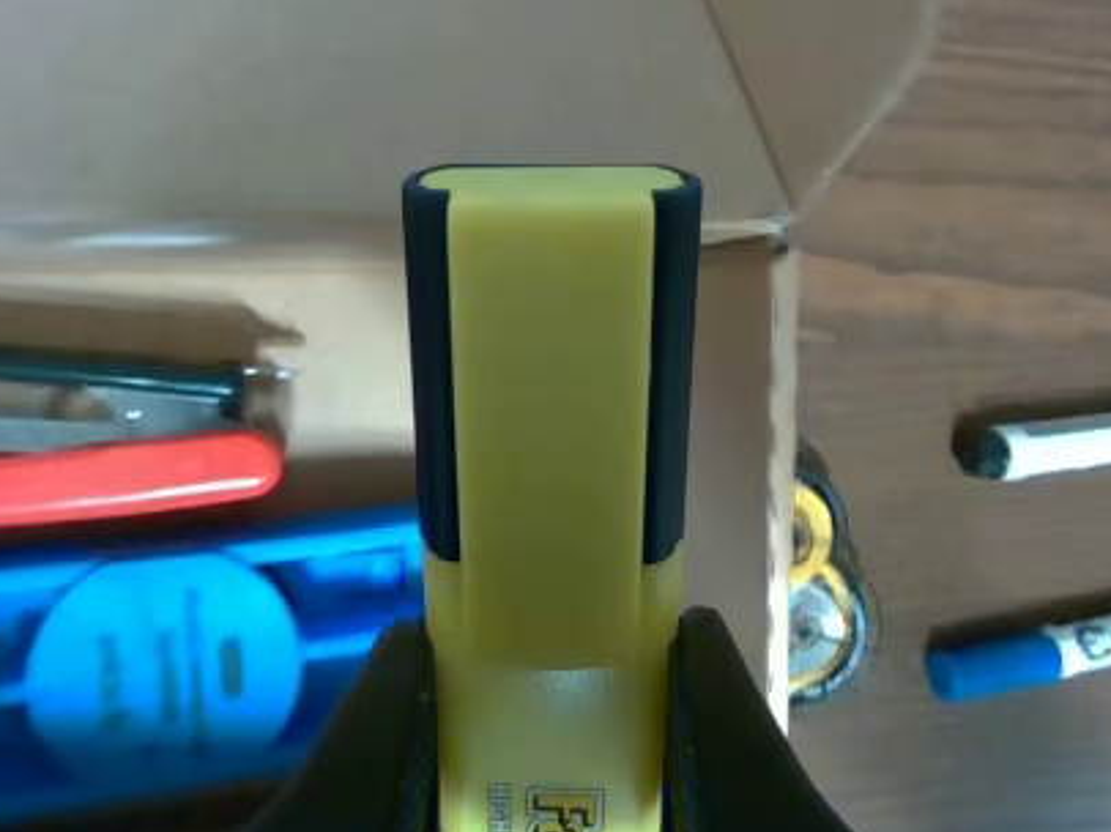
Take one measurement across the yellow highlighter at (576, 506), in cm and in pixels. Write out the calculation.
True size ≈ 2.2 cm
Edge pixels: (422, 506), (680, 506)
Apparent size = 680 − 422 = 258 px
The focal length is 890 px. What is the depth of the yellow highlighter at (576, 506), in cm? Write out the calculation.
Distance = focal length × true size ÷ apparent size = 890 × 2.2 ÷ 258 = 7.6 cm
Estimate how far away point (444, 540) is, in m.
0.078
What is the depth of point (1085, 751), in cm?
28.9
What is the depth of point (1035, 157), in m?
0.269
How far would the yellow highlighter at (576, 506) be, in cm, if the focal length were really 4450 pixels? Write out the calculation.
Distance = focal length × true size ÷ apparent size = 4450 × 2.2 ÷ 258 = 37.9 cm
